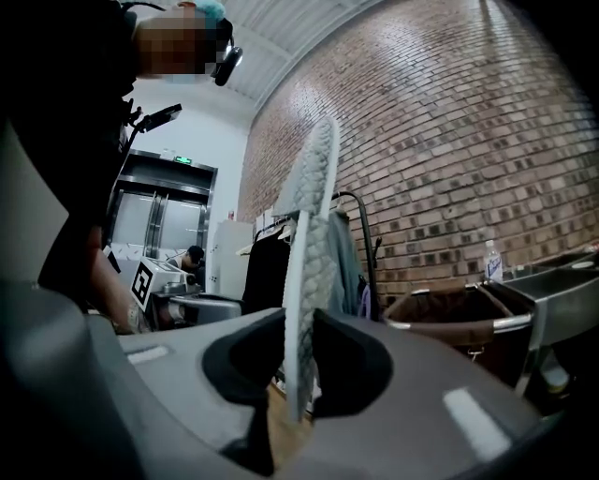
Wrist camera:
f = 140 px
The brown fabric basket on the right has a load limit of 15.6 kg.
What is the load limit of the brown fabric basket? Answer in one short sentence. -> The brown fabric basket has a load limit of 15.6 kg.
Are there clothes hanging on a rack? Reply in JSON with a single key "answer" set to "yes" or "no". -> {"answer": "yes"}
the depth at the surface at [378, 278]? Round it. Reply in plain English. -> The camera is 0.7 metres from the surface at [378, 278].
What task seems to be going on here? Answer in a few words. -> Gripping a white textured object
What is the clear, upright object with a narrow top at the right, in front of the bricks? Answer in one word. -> Bottle
